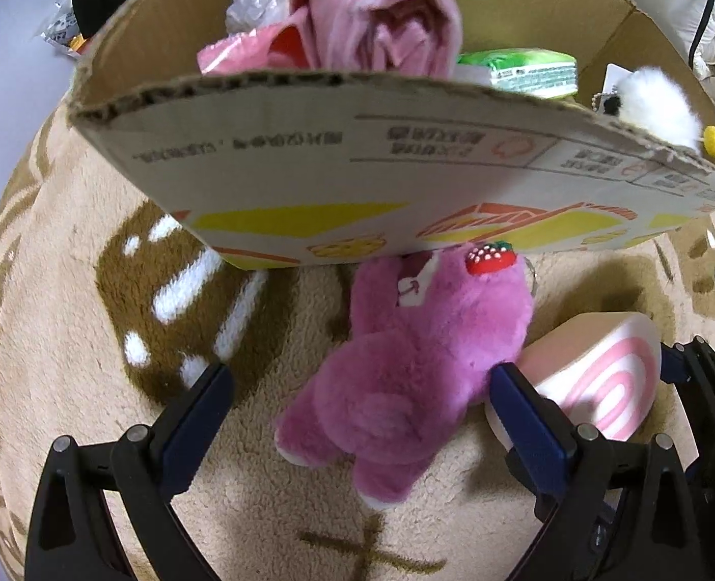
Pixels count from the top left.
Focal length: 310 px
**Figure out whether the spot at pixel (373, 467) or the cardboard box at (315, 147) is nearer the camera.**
The cardboard box at (315, 147)

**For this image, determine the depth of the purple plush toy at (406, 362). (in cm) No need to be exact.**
9 cm

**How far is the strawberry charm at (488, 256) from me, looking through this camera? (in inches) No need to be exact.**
4 in

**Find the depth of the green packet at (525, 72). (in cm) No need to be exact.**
11 cm

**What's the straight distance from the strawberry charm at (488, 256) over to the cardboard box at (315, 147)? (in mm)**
67 mm

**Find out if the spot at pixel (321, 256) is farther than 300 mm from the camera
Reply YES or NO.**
NO

